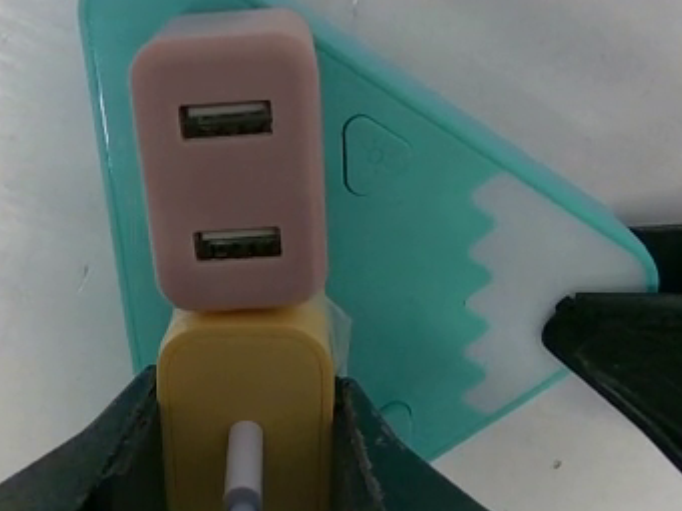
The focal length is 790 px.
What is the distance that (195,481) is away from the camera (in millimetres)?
89

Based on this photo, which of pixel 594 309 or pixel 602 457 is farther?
pixel 602 457

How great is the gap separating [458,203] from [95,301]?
0.295ft

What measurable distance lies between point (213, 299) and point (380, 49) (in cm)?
9.2

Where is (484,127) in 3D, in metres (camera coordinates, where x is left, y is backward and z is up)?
(-0.035, -0.196, 0.031)

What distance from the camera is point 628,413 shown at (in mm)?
166

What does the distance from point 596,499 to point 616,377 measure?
0.11 metres

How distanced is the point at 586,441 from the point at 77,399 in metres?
0.15

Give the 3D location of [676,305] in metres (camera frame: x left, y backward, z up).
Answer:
(-0.066, -0.157, -0.010)

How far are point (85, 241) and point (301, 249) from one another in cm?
8.4

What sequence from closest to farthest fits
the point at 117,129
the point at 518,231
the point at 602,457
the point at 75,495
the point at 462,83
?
the point at 75,495 < the point at 117,129 < the point at 518,231 < the point at 462,83 < the point at 602,457

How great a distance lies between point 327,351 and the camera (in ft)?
0.40

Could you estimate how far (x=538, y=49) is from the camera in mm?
197

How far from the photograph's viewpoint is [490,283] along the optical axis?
16.8 centimetres

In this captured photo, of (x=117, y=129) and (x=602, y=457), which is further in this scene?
(x=602, y=457)

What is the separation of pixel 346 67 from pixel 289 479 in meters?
0.09

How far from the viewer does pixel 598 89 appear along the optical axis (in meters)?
0.21

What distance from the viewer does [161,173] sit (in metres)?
0.11

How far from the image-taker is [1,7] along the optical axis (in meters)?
0.16

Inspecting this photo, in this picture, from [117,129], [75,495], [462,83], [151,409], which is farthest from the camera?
[462,83]

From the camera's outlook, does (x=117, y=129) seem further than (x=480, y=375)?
No

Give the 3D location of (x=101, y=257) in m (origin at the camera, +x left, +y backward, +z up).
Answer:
(0.057, -0.184, 0.000)

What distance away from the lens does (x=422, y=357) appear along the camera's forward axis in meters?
0.17
